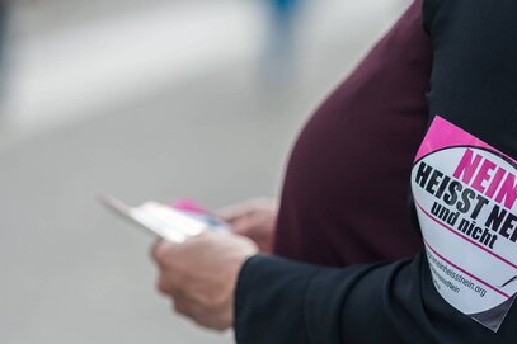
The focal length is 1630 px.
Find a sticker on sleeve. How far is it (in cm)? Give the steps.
Location: (480, 221)
Endpoints: (457, 127), (498, 328)
Apparent size = sqrt((498 - 457)^2 + (328 - 127)^2) = 205 px
True size: about 13.0 cm
Depth = focal length * true size / apparent size = 1630 * 13.0 / 205 = 103.4 cm
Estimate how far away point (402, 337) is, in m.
1.068
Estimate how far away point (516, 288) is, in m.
1.031
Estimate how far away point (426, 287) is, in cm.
105.7
